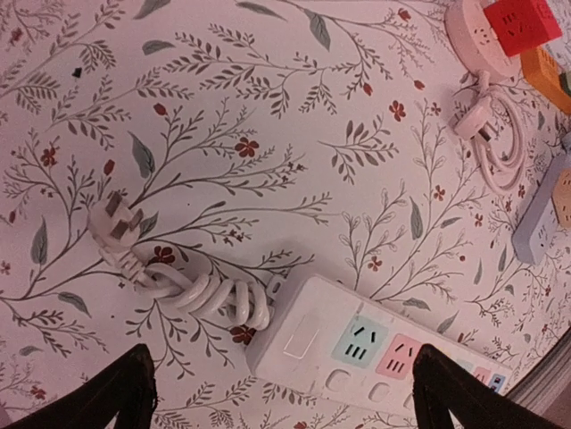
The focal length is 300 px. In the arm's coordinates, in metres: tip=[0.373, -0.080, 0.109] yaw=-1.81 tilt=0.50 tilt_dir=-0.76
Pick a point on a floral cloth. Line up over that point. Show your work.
Floral cloth: at (277, 134)
Going straight down, the gripper lands at: (248, 301)
Error right in the picture ≈ 0.024 m
Error up in the picture ≈ 0.103 m
Picture right, in the arm's axes = (cos(yaw), sin(yaw)) = (cos(-1.81), sin(-1.81)) = (-0.237, -0.972)
Picture up, in the arm's axes = (-sin(yaw), cos(yaw)) = (0.972, -0.237)
Move = error right × picture right + error up × picture up = 0.024 × (-0.237, -0.972) + 0.103 × (0.972, -0.237) = (0.094, -0.048) m
New position = tip + move = (0.373, -0.080) + (0.094, -0.048) = (0.467, -0.128) m
Distance to move = √(0.094² + (-0.048)²) = 0.106 m
Lined up before moving (within 0.02 m)? 0.106 ≥ 0.02, so no
